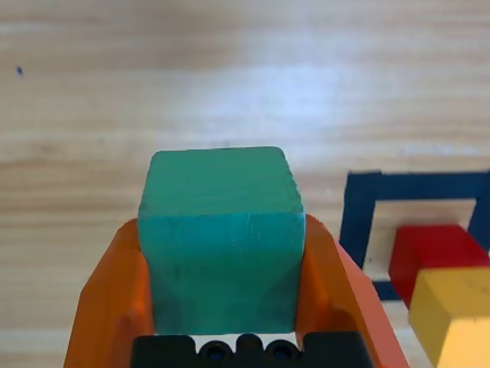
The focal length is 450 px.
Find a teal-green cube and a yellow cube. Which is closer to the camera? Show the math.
Teal-green cube: pixel (221, 220), depth ≈ 11.1 cm
Yellow cube: pixel (470, 323), depth ≈ 22.1 cm
Depths: 11.1 < 22.1
Closer: teal-green cube
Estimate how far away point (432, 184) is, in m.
0.271
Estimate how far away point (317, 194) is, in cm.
27.7
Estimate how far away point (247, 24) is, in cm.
23.0
